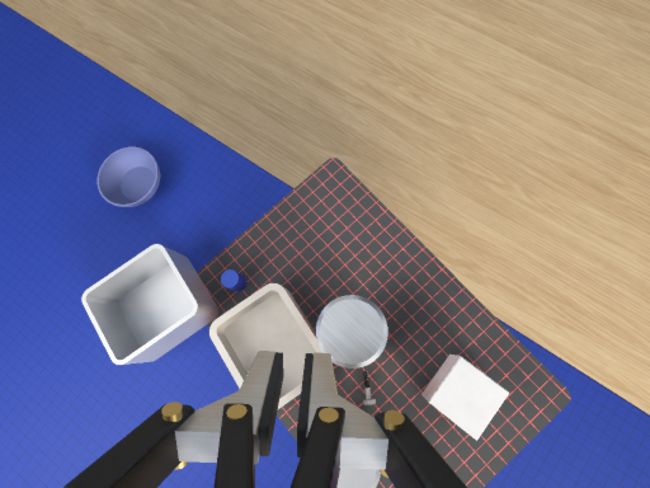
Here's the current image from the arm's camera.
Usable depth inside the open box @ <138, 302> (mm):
62
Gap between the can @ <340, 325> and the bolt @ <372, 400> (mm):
11
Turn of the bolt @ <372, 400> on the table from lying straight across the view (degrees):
83
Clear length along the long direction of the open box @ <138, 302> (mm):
101
